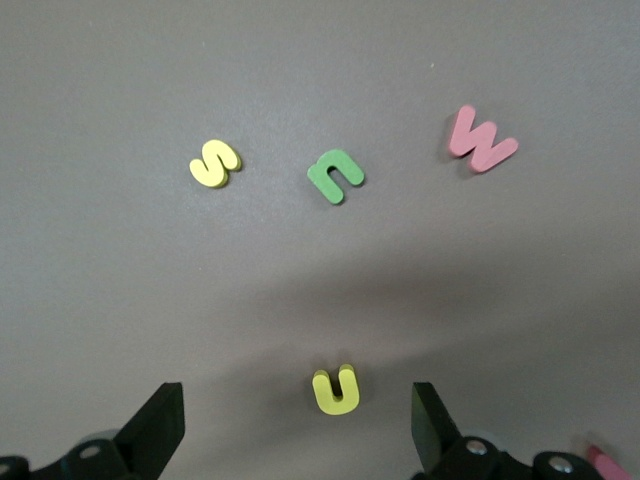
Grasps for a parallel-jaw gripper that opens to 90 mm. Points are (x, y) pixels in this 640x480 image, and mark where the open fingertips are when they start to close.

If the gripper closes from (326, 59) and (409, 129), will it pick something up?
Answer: No

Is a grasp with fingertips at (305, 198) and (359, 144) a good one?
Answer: Yes

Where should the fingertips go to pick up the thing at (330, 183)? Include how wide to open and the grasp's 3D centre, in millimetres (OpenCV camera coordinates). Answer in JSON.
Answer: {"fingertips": [[305, 204], [366, 145]], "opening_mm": 45, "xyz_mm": [7, -37, 206]}

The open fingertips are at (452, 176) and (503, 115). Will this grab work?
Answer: Yes

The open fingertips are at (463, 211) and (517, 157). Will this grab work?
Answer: No

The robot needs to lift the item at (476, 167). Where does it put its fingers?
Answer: [[448, 180], [500, 109]]

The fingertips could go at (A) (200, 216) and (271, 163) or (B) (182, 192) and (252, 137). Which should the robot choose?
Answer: B

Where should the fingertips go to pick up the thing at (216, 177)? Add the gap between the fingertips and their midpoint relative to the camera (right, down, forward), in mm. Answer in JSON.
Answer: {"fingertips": [[189, 138], [245, 192]], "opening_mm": 42, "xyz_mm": [-57, -42, 208]}

